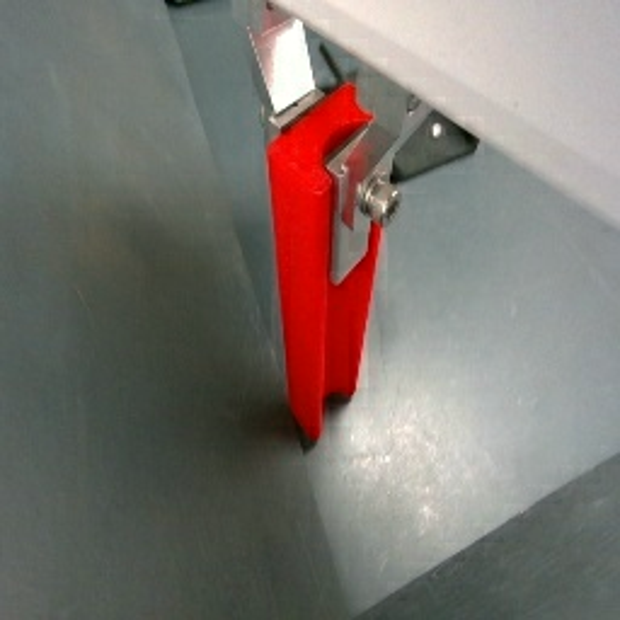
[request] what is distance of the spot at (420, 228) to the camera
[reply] 12.1 inches or so.
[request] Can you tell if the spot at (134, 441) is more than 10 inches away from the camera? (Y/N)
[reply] N
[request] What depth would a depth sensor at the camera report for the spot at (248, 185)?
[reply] It's about 13.0 inches away.
